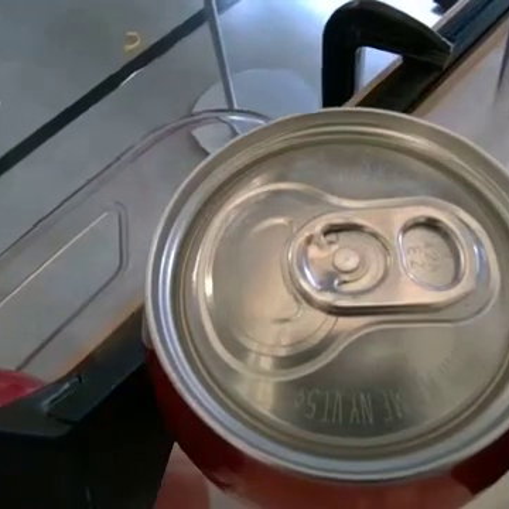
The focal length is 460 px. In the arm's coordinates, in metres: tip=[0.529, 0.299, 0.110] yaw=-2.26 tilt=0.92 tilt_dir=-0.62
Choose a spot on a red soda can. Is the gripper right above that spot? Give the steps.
Red soda can: at (348, 283)
Spot straight below the gripper: (316, 339)
Error right in the picture ≈ 0.004 m
Error up in the picture ≈ -0.013 m, after correcting for the viewing angle (in raw pixels, the point is above the landing spot)
Picture right, in the arm's axes = (cos(yaw), sin(yaw)) = (cos(-2.26), sin(-2.26)) = (-0.636, -0.772)
Picture up, in the arm's axes = (-sin(yaw), cos(yaw)) = (0.772, -0.636)
Move = error right · picture right + error up · picture up = 0.004 · (-0.636, -0.772) + (-0.013) · (0.772, -0.636) = (-0.013, 0.005) m
Target = tip + move = (0.529, 0.299) + (-0.013, 0.005) = (0.516, 0.304) m
Distance to move = √((-0.013)² + 0.005²) = 0.014 m
Lined up (within 0.02 m)? 0.014 < 0.02, so yes
